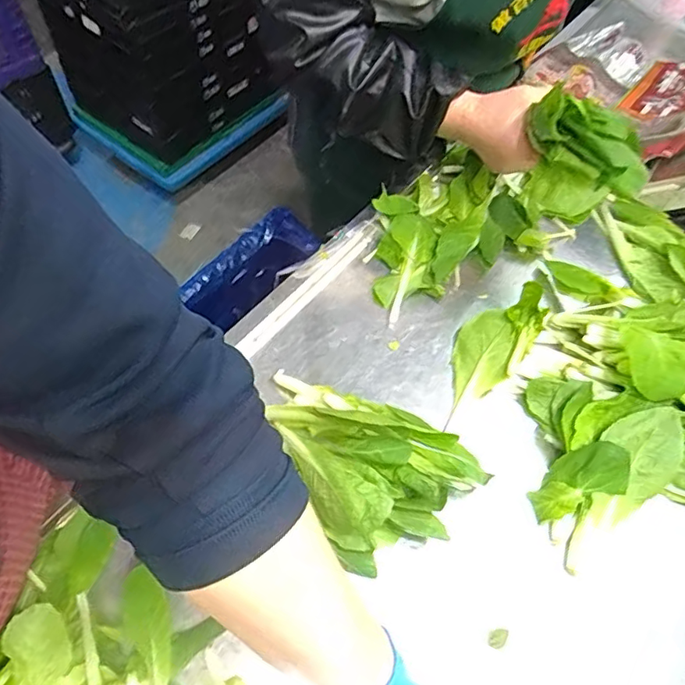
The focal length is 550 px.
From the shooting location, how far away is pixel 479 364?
566 millimetres

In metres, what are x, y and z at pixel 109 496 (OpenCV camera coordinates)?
(-0.113, 0.075, 0.269)

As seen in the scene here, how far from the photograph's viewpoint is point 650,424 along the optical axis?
50.2 cm

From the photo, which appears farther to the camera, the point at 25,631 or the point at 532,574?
the point at 532,574

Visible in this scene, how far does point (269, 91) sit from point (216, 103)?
0.162 metres

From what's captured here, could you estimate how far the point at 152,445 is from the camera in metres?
0.250

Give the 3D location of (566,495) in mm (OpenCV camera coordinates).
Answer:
(200, 137, 496)

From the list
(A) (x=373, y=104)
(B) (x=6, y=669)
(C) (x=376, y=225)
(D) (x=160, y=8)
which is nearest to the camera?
(B) (x=6, y=669)

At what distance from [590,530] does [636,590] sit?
0.059m

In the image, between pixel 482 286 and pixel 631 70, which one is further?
pixel 631 70

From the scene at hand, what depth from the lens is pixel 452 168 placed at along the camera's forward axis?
71.0 centimetres

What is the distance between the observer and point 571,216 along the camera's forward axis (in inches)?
27.25

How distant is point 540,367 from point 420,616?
26.8 cm

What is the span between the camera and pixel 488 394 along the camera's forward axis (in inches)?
22.85

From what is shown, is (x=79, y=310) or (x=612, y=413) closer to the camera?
(x=79, y=310)

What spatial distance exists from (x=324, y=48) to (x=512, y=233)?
0.294 meters

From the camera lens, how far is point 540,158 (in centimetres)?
55.2

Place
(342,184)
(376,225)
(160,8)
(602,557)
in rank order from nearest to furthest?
(602,557) < (376,225) < (342,184) < (160,8)

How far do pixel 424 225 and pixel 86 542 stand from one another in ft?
1.568

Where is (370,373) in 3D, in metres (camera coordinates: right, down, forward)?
(0.029, 0.032, 0.574)

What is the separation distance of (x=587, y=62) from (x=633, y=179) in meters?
0.398

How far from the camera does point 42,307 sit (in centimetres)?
21.1

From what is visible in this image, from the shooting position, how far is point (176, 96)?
1.562m
